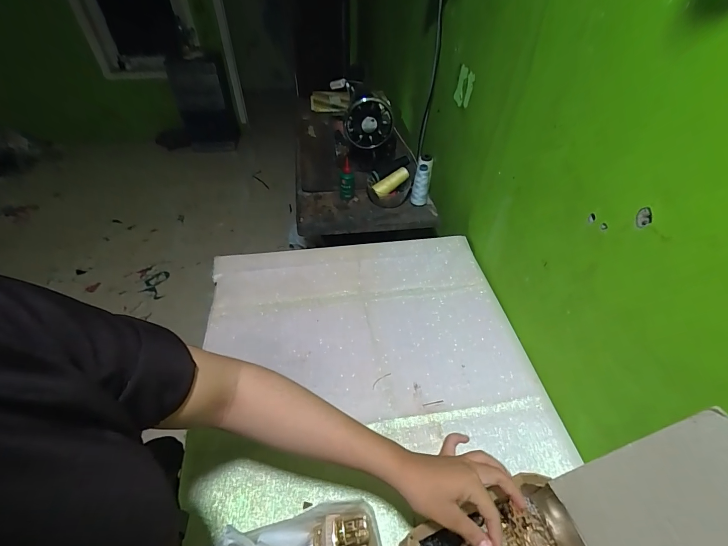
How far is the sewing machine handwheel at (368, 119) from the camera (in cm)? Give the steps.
Endpoints: (369, 96), (369, 149)
Real size ≈ 14.8 cm
Size in pixels = 149 - 96 = 53 px
Focal length ≈ 340 px
Distance = focal length * real size / size in pixels = 340 * 14.8 / 53 = 94.9 cm
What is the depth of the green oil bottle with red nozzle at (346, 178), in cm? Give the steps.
Endpoints: (347, 157), (347, 200)
Real size ≈ 12.3 cm
Size in pixels = 200 - 157 = 43 px
Distance = focal length * real size / size in pixels = 340 * 12.3 / 43 = 97.3 cm
